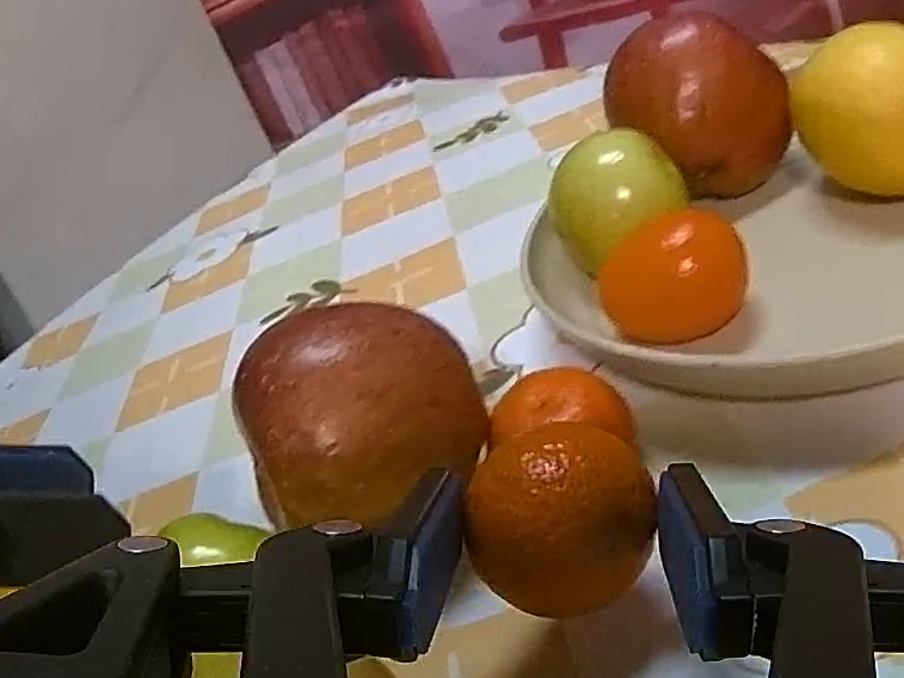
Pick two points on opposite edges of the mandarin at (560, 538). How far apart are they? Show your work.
Real size ≈ 3.4 cm
Edge pixels: (560, 421), (560, 620)
Size in pixels = 620 - 421 = 199 px
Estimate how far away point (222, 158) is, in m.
1.235
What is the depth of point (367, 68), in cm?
91.1
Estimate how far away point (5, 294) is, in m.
1.256
